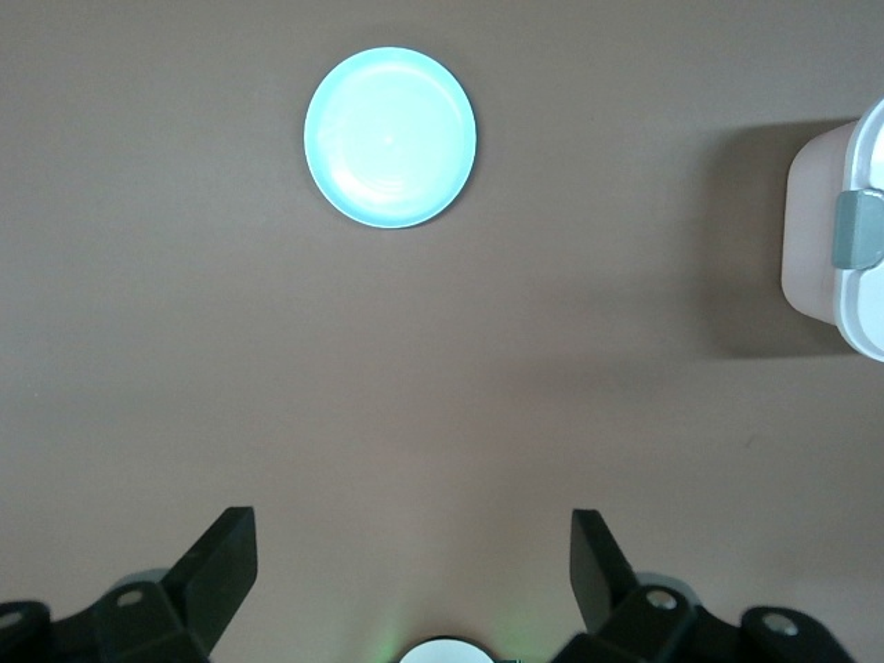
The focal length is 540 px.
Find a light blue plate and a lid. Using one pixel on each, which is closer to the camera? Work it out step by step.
Light blue plate: pixel (391, 123), depth ≈ 57.9 cm
Lid: pixel (858, 247), depth ≈ 44.1 cm
Compare the depths: 44.1 < 57.9
Closer: lid
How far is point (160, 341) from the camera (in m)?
0.64
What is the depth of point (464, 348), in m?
0.63
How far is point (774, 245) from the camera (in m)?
0.60
